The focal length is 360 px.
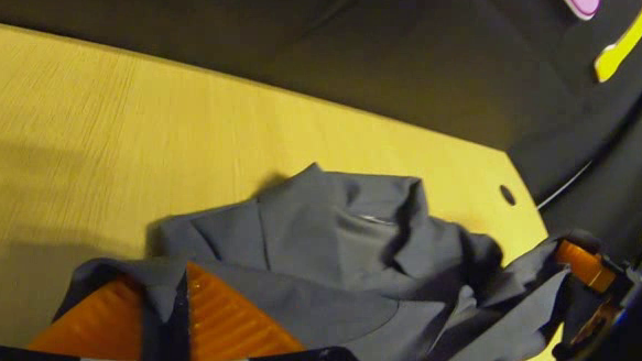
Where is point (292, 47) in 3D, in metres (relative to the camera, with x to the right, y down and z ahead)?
(-0.023, -0.152, 0.339)

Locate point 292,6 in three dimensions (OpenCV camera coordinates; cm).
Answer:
(-1.5, -17.4, 28.2)

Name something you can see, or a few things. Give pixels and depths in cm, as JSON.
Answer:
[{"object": "grey collared garment", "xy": [346, 260], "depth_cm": 33.0}]

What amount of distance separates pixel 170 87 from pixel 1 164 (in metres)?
0.193

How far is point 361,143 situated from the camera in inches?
17.45

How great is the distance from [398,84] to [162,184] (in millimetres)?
311

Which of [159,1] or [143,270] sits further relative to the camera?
[159,1]

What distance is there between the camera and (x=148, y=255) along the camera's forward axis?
21.5cm

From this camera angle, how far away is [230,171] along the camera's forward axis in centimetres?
30.6

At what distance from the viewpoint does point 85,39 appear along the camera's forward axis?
0.272m

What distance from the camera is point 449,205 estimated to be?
492 millimetres

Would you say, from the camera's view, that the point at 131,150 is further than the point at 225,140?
No

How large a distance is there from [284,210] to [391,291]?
5.89 inches

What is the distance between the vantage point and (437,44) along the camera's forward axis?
1.174ft

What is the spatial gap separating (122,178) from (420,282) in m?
0.320

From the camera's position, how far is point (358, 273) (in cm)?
33.1

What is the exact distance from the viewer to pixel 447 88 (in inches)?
17.62

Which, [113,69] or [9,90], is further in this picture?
[113,69]
